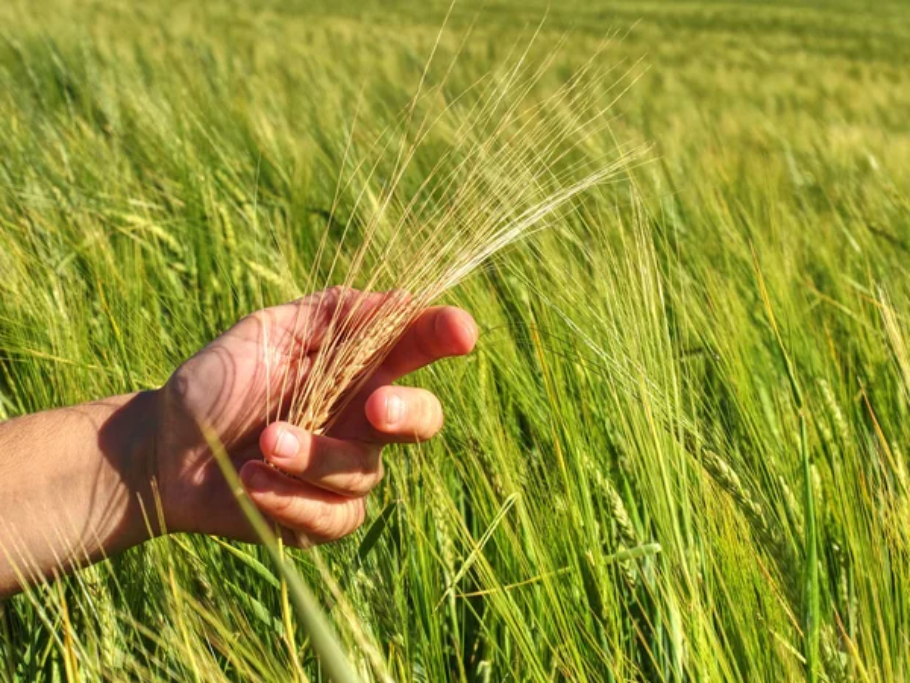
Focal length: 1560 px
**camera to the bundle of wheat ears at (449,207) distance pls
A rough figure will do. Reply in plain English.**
The depth of the bundle of wheat ears at (449,207) is 687 mm.

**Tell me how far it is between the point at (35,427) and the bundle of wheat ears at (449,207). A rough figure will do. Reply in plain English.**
The estimated distance from the bundle of wheat ears at (449,207) to the point at (35,427) is 205 mm.

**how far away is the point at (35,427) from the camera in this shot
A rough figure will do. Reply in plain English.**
The point at (35,427) has a depth from the camera of 678 mm.

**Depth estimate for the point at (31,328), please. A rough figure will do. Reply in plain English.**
The point at (31,328) lies at roughly 763 mm from the camera.

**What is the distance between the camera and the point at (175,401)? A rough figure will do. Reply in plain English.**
Measured from the camera, the point at (175,401) is 659 mm away.

